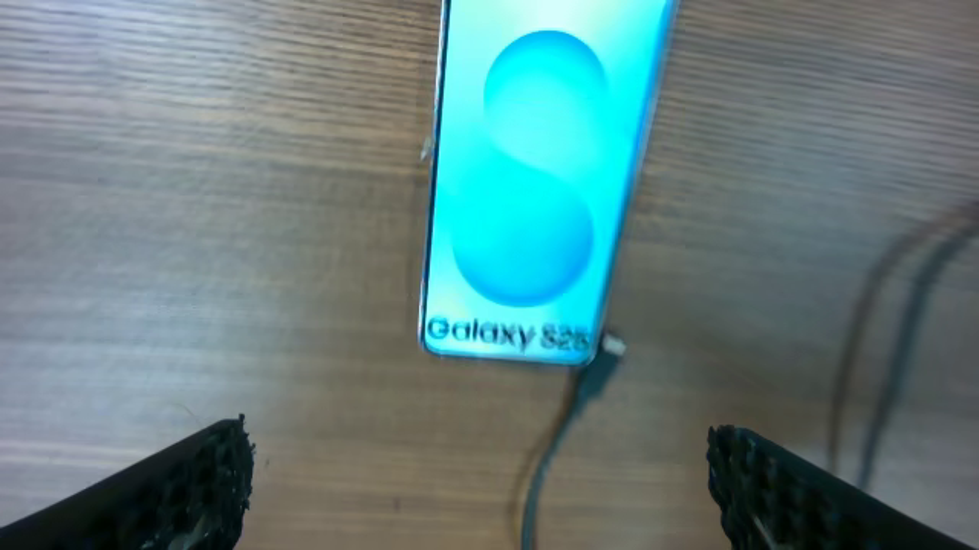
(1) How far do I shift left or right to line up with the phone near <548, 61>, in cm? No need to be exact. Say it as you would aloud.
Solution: Two centimetres right
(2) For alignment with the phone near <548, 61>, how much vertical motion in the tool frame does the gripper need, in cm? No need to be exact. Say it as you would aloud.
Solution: Six centimetres up
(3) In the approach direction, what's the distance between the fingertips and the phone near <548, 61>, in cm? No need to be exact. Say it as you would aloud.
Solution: Ten centimetres
